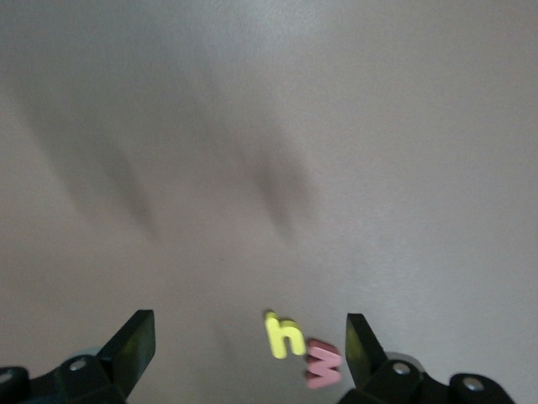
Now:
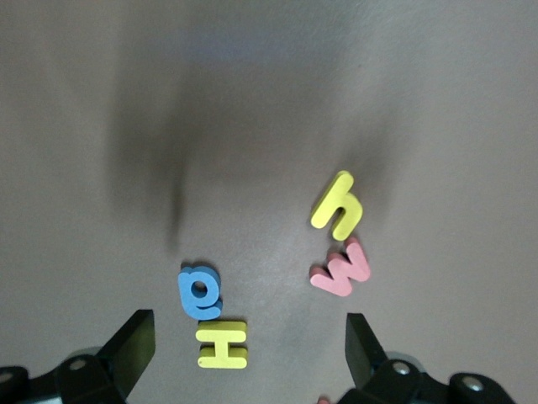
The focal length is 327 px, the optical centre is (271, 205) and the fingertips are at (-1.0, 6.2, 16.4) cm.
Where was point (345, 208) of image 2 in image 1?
[288, 335]
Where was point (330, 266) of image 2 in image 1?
[312, 369]
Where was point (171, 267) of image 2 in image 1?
out of view
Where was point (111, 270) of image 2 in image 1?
out of view
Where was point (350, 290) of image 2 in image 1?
[338, 375]
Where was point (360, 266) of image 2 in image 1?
[330, 357]
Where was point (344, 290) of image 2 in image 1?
[335, 377]
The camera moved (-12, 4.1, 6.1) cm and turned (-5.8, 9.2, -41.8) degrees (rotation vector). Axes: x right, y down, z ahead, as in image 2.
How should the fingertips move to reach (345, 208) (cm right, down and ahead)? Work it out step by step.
In image 1: (288, 335)
Lens distortion: small
Corrected for the turn = (288, 335) rotated by (5.8, -9.2, 41.8) degrees = (161, 264)
Shift in x = 161 - 345 = -184 px
Pixels from centre = 161 - 271 = -110 px
Depth = (focal length · move right - pixels from centre · move ahead) / shift = (327 · (-12) - (-110) · 6.1) / (-184) = (-3924 - (-671)) / (-184) = -3253 / (-184) = 17.7 cm
Right of the camera = (x - centre x) · depth / focal length = (345 - 271) · 17.7 / 327 = 4.0 cm
Down from the camera = (y - centre y) · depth / focal length = (208 - 205) · 17.7 / 327 = 0.2 cm
From the fingertips = (right, down, depth) - fingertips = (4.0, 0.2, 17.7) - (-1.0, 6.2, 16.4) = (5.0, -6.0, 1.3) cm
Would closing now pinch that exact spot? no
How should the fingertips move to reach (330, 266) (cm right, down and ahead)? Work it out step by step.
In image 1: (312, 369)
Lens distortion: small
Corrected for the turn = (312, 369) rotated by (5.8, -9.2, 41.8) degrees = (158, 303)
Shift in x = 158 - 330 = -172 px
Pixels from centre = 158 - 271 = -113 px
Depth = (focal length · move right - pixels from centre · move ahead) / shift = (327 · (-12) - (-113) · 6.1) / (-172) = (-3924 - (-689.3)) / (-172) = -3234.7 / (-172) = 18.8 cm
Right of the camera = (x - centre x) · depth / focal length = (330 - 271) · 18.8 / 327 = 3.4 cm
Down from the camera = (y - centre y) · depth / focal length = (266 - 205) · 18.8 / 327 = 3.5 cm
From the fingertips = (right, down, depth) - fingertips = (3.4, 3.5, 18.8) - (-1.0, 6.2, 16.4) = (4.4, -2.7, 2.4) cm
Would closing now pinch that exact spot? no
